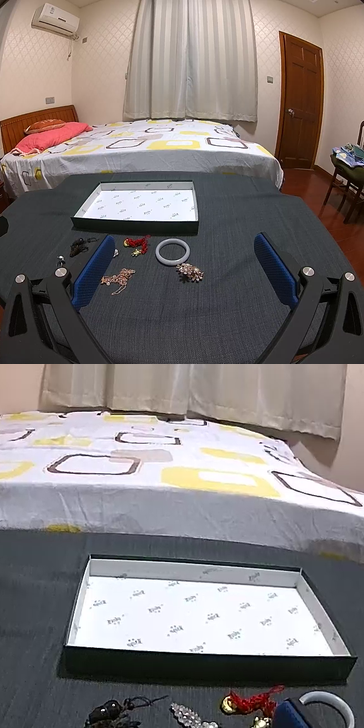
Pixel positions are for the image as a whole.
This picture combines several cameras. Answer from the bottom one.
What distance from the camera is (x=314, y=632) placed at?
49.1 centimetres

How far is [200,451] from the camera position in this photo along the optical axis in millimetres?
1212

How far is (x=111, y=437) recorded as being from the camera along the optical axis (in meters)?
1.338

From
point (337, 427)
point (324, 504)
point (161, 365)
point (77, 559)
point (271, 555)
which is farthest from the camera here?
point (337, 427)

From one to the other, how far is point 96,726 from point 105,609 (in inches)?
7.49

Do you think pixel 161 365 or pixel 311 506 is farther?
pixel 161 365

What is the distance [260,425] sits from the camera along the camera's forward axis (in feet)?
6.631

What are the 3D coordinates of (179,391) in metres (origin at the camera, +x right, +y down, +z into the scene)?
(0.011, -0.811, 1.935)

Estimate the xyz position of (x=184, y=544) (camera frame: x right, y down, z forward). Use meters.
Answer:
(0.005, -0.003, 0.733)

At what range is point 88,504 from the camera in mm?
759

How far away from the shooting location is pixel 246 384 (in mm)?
1932

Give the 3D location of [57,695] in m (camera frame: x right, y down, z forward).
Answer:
(-0.117, 0.143, 0.340)

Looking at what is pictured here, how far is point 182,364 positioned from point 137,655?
1846 millimetres

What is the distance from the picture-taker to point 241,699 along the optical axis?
0.355 m

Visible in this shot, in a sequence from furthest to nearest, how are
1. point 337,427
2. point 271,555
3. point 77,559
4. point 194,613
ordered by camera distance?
point 337,427, point 271,555, point 77,559, point 194,613

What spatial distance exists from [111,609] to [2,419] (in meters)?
1.713

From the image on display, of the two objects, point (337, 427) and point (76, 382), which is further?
point (337, 427)

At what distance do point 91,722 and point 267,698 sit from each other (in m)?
0.177

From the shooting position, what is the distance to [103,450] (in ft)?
3.672

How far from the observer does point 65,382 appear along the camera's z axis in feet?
6.238

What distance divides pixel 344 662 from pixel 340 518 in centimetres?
45.6

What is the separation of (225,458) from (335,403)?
127.9cm

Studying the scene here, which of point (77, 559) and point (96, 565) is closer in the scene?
point (96, 565)
